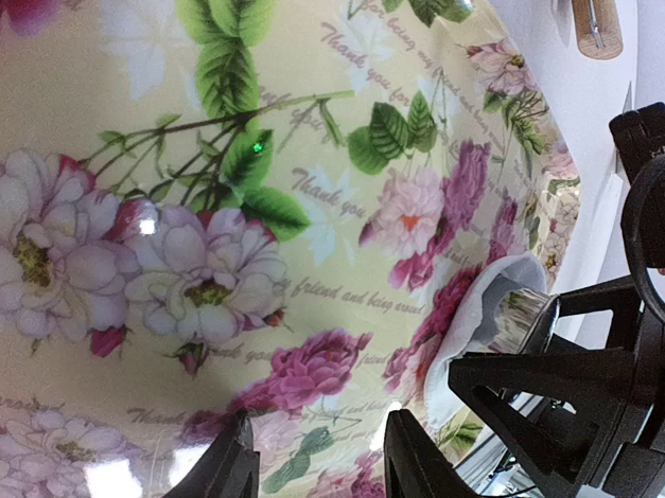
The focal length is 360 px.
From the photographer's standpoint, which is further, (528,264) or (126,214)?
(528,264)

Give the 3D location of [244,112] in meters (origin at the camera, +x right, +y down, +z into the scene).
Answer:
(-0.018, -0.028, 0.069)

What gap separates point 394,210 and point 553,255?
169 mm

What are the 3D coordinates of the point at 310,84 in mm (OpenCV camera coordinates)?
(-5, -37, 76)

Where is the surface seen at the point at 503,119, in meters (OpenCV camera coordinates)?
(0.073, -0.055, 0.135)

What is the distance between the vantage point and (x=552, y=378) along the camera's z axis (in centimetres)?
10.0

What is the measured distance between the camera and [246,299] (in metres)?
0.08

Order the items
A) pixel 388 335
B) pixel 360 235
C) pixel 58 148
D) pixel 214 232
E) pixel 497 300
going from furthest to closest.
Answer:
pixel 497 300
pixel 388 335
pixel 360 235
pixel 214 232
pixel 58 148

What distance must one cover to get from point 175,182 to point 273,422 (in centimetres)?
7.8

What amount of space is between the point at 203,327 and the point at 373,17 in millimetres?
89

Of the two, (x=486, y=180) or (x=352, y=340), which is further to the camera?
(x=486, y=180)

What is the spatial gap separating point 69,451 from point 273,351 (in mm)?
62

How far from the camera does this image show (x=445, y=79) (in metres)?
0.10

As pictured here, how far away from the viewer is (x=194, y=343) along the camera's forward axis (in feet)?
0.26

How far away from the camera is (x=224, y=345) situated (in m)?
0.08

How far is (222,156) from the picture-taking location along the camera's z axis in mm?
69

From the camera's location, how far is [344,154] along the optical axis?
8.8 centimetres

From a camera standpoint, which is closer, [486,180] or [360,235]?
[360,235]

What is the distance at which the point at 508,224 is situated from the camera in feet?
0.53

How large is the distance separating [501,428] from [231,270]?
121 millimetres

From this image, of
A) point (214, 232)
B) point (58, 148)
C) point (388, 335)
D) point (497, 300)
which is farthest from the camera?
point (497, 300)

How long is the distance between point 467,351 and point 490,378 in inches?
1.05

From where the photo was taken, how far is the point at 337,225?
0.09 metres
